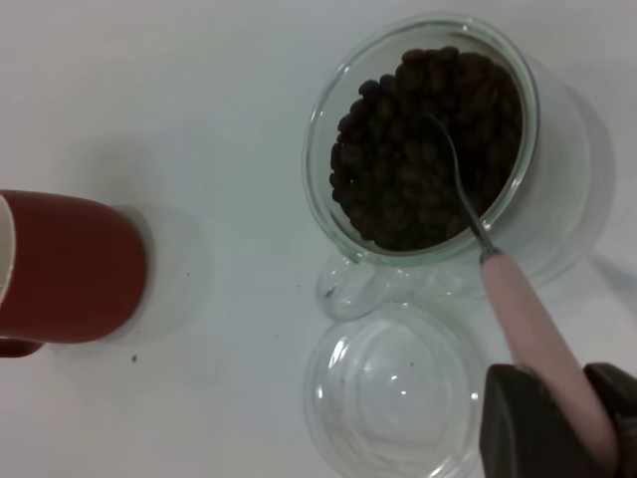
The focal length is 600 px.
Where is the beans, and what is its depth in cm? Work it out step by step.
Location: (398, 169)
Edges: (369, 240), (483, 53)
Apparent span = √((483 - 369)² + (240 - 53)²) = 219 px
Actual span ≈ 7.4 cm
Depth = focal length · actual span / apparent span = 600 · 7.4 / 219 = 20.3 cm
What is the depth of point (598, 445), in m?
0.114
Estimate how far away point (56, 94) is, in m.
0.483
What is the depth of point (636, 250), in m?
0.237
